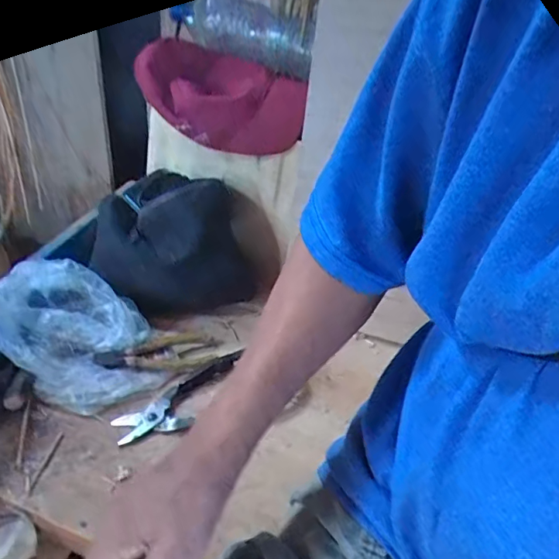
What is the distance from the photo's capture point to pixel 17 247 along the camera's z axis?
1.065 m

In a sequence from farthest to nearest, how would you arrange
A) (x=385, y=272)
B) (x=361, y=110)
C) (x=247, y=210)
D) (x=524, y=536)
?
(x=247, y=210) → (x=385, y=272) → (x=361, y=110) → (x=524, y=536)

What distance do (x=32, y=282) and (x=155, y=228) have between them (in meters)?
0.166

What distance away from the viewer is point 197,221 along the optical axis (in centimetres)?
70.4

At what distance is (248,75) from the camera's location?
2.327 feet

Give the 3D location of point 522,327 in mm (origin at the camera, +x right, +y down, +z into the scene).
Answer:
(109, 22, 226)

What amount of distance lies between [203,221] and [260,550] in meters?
0.457

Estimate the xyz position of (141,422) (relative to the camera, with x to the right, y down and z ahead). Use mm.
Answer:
(-158, 163, 575)

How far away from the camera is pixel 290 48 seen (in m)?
0.768

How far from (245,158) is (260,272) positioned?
0.561ft

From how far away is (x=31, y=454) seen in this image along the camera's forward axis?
1.808ft

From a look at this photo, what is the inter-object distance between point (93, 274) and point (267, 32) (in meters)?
0.440

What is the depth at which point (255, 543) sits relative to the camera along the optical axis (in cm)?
36.1

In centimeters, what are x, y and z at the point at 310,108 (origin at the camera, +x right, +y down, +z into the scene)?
(3.9, -21.0, 62.0)

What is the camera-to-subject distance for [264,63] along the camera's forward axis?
0.753 meters

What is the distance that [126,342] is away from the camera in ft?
2.063

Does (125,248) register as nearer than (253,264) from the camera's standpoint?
Yes

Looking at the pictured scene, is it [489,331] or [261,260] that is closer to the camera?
[489,331]

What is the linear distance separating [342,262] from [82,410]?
0.394 metres

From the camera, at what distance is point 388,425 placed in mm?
373

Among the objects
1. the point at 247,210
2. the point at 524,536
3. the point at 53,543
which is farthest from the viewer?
the point at 247,210

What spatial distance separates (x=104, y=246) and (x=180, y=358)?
18.7 cm

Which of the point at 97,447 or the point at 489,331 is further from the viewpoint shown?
the point at 97,447
